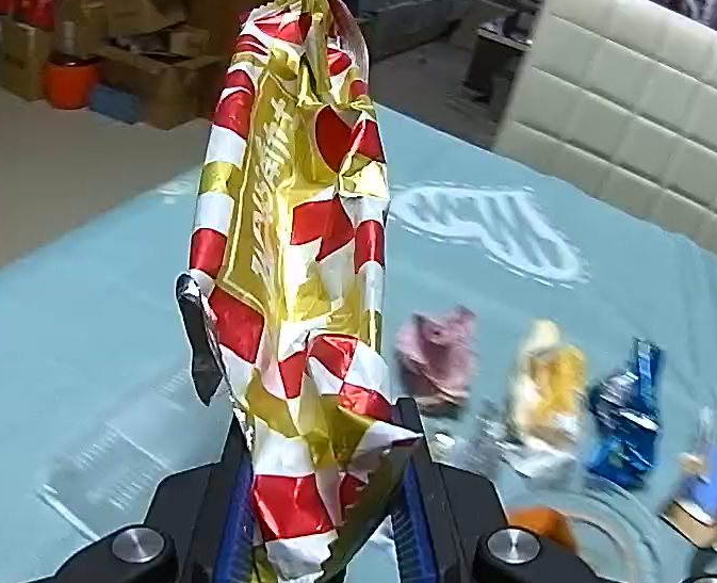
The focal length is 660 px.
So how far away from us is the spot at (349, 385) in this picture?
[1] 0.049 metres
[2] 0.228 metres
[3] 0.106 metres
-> [3] 0.106 metres
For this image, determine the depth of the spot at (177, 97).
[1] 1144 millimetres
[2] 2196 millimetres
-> [2] 2196 millimetres
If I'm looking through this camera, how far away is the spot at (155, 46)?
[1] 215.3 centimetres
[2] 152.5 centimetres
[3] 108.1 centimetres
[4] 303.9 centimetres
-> [1] 215.3 centimetres
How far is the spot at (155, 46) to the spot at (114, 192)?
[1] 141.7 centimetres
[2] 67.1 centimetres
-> [2] 67.1 centimetres
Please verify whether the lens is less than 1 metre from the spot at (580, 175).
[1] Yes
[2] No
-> [1] Yes
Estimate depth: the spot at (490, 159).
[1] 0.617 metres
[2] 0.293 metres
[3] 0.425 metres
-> [1] 0.617 metres
